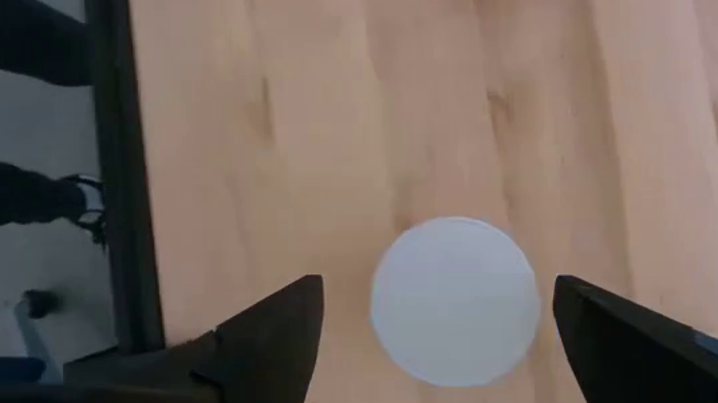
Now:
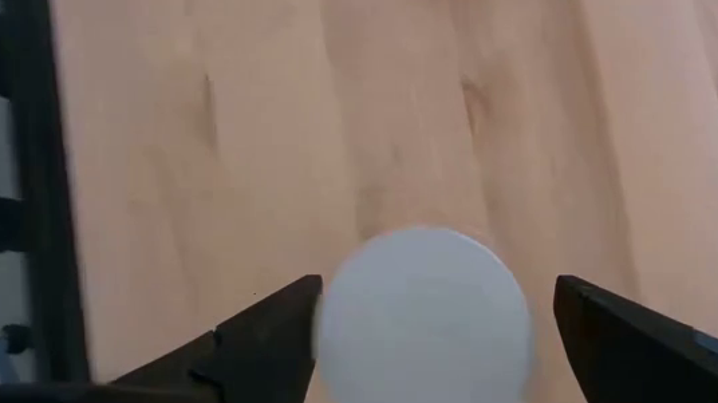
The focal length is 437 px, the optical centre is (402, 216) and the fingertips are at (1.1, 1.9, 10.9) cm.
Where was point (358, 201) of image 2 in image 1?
[393, 193]
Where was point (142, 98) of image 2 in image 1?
[208, 94]
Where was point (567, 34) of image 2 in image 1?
[582, 52]
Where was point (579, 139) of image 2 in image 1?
[588, 146]
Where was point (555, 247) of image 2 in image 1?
[563, 237]
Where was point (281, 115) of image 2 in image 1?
[330, 116]
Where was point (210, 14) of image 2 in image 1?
[269, 20]
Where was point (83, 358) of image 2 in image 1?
[159, 320]
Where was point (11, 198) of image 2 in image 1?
[89, 179]
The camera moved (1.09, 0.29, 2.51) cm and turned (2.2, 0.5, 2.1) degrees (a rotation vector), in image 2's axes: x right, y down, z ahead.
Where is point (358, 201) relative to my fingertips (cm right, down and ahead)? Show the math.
Same point in image 1: (393, 193)
Lens distortion: small
Without the rotation = (393, 193) rotated by (-2.2, -0.5, -2.1) degrees = (389, 210)
Shift in x = 389 - 358 = 31 px
Pixels from centre = 389 - 402 = -13 px
Depth = (focal length · move right - pixels from centre · move ahead) / shift = (437 · 1.09 - (-13) · 2.51) / 31 = (476.33 - (-32.63)) / 31 = 508.96 / 31 = 16.4 cm
Right of the camera = (x - centre x) · depth / focal length = (358 - 402) · 16.4 / 437 = -1.7 cm
Down from the camera = (y - centre y) · depth / focal length = (201 - 216) · 16.4 / 437 = -0.6 cm
Offset = (right, down, depth) - fingertips = (-1.7, -0.6, 16.4) - (1.1, 1.9, 10.9) = (-2.8, -2.5, 5.5) cm
Is that point where the fingertips would close? no
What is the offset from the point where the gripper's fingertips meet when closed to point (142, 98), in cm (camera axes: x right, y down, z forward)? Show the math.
Same point in image 1: (208, 94)
Lens distortion: small
Without the rotation = (208, 94) rotated by (-2.2, -0.5, -2.1) degrees = (201, 119)
Shift in x = 201 - 142 = 59 px
Pixels from centre = 201 - 402 = -201 px
Depth = (focal length · move right - pixels from centre · move ahead) / shift = (437 · 1.09 - (-201) · 2.51) / 59 = (476.33 - (-504.51)) / 59 = 980.84 / 59 = 16.6 cm
Right of the camera = (x - centre x) · depth / focal length = (142 - 402) · 16.6 / 437 = -9.9 cm
Down from the camera = (y - centre y) · depth / focal length = (98 - 216) · 16.6 / 437 = -4.5 cm
Offset = (right, down, depth) - fingertips = (-9.9, -4.5, 16.6) - (1.1, 1.9, 10.9) = (-11.0, -6.4, 5.7) cm
Is that point where the fingertips would close? no
